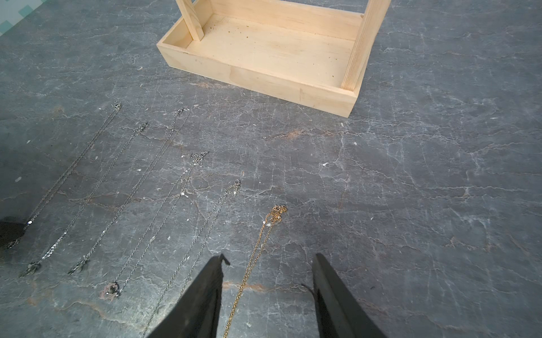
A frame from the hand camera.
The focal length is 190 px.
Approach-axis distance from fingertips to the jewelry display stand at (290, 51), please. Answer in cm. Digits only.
30.0
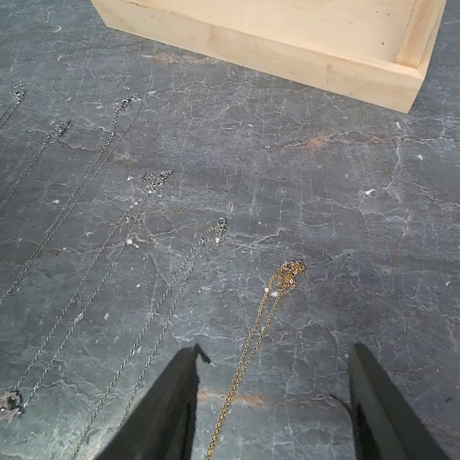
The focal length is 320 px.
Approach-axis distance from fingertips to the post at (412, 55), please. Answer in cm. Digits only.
18.3
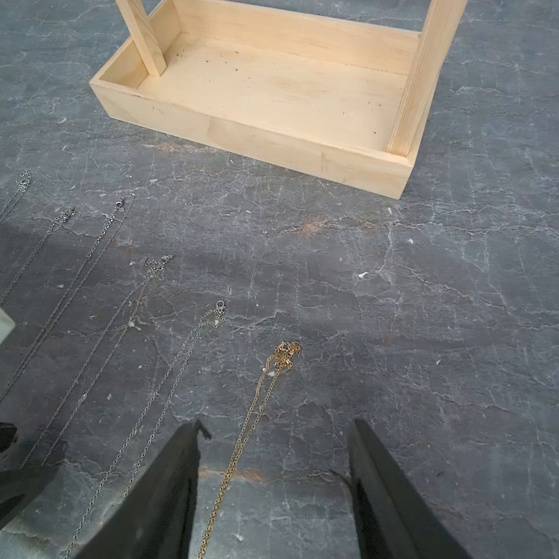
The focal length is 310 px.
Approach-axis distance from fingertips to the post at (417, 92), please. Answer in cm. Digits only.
17.1
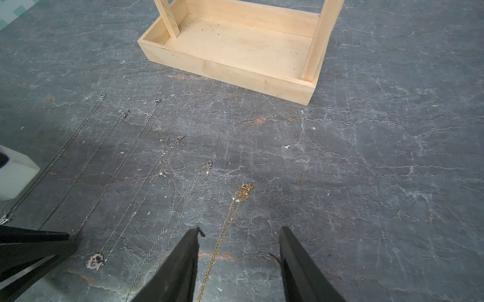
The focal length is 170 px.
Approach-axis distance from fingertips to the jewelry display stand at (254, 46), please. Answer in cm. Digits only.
30.3
